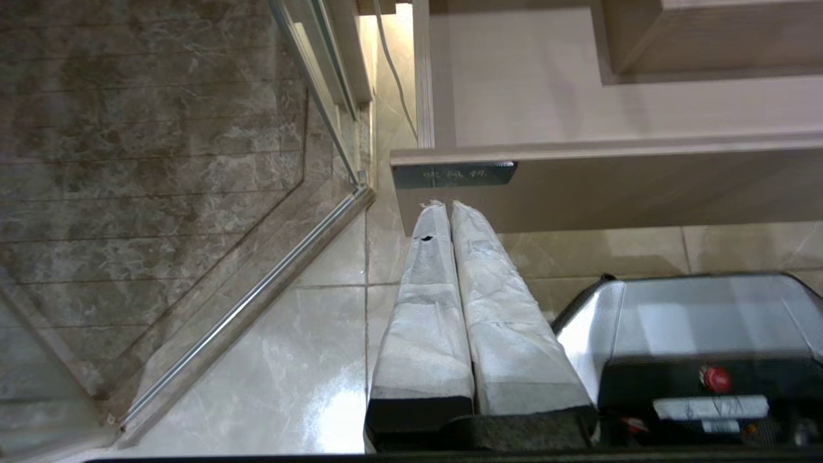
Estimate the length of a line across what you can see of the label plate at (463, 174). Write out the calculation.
Real span ≈ 9.7 cm
Edges: (393, 177), (515, 172)
Apparent span = √((515 − 393)² + (177 − 172)²) = 122 px
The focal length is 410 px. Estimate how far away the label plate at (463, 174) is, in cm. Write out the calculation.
Depth = focal length × real span ÷ apparent span = 410 × 9.7 ÷ 122 = 32.6 cm
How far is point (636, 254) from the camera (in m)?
0.73
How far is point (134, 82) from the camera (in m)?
0.80
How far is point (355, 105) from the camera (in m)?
0.73
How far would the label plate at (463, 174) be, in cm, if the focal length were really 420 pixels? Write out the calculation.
Depth = focal length × real span ÷ apparent span = 420 × 9.7 ÷ 122 = 33.4 cm
